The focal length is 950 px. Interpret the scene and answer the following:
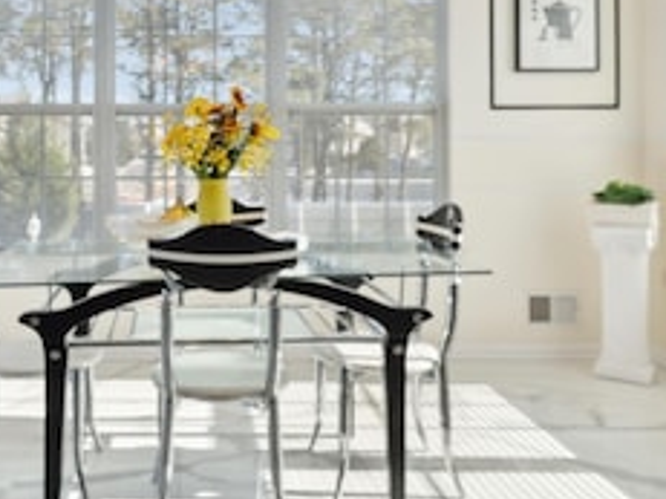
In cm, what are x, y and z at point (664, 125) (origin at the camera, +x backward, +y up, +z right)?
(-508, 65, 166)

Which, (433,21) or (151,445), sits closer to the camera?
(151,445)

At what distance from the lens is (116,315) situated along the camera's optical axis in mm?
3255

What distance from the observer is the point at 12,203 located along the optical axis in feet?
16.1

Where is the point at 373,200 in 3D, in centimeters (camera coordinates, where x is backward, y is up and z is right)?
(-523, 27, 20)

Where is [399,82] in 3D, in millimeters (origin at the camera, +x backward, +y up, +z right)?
(-5188, 913, 344)

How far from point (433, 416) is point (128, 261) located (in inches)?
61.8

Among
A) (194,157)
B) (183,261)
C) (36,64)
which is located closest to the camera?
(183,261)

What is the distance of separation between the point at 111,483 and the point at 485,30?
312 centimetres

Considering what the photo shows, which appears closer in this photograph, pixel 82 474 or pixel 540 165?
pixel 82 474

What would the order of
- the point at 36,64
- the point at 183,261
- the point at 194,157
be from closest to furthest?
the point at 183,261, the point at 194,157, the point at 36,64

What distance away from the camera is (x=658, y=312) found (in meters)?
5.21

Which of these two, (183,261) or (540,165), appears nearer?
(183,261)

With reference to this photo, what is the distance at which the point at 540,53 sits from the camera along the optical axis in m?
5.16

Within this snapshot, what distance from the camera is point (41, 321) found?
2.70 metres

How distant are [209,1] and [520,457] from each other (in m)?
2.77

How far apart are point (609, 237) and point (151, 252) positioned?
2776mm

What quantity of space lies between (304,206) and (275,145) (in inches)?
14.4

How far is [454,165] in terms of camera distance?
518cm

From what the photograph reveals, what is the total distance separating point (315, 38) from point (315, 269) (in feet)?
7.84

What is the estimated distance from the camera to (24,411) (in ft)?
13.4

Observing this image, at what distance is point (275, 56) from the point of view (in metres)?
5.04

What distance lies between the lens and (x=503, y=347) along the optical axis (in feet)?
17.4
